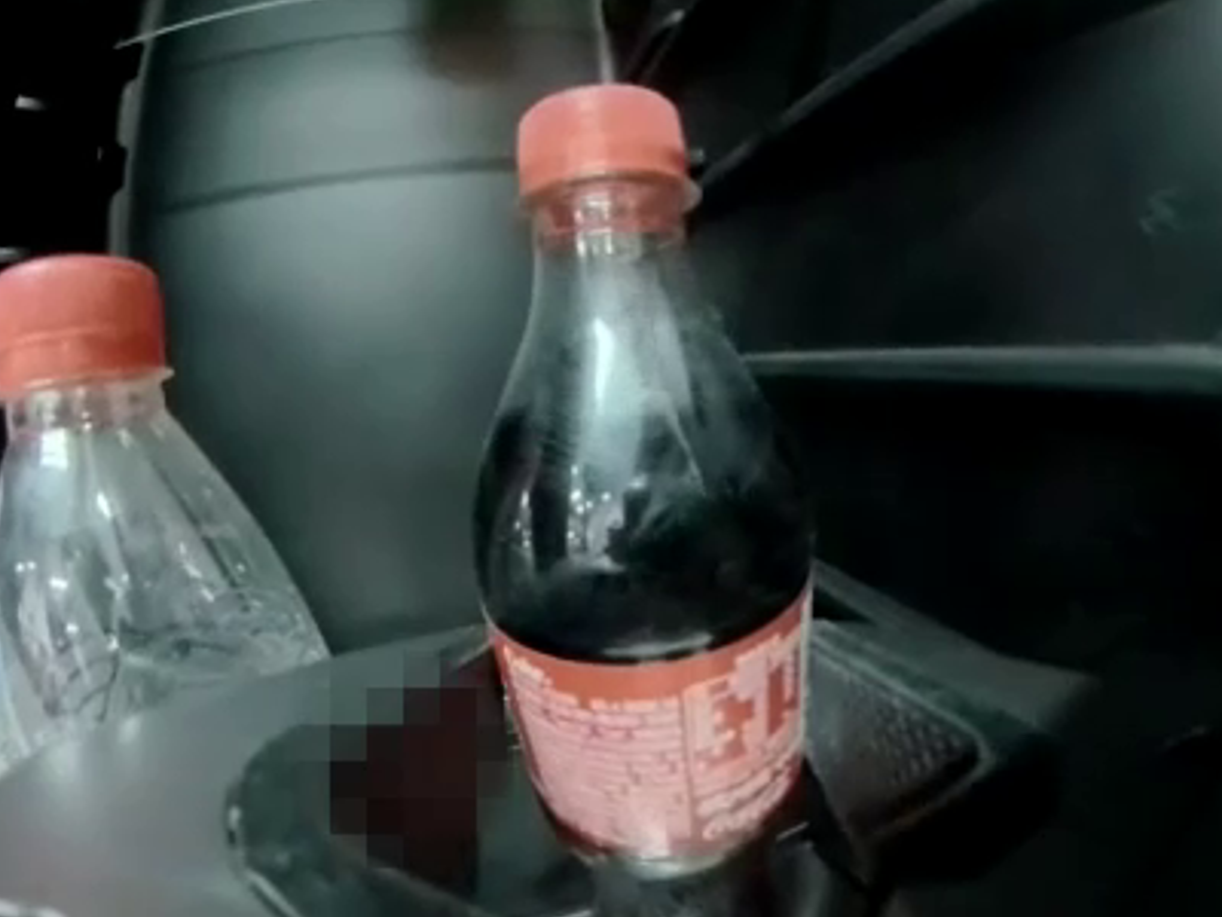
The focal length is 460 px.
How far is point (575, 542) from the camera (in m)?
0.066
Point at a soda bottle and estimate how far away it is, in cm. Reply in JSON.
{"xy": [643, 518], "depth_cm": 6.5}
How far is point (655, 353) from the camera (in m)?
0.074
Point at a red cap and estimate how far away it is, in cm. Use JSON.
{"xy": [581, 132], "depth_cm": 7.0}
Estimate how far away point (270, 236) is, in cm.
19.3
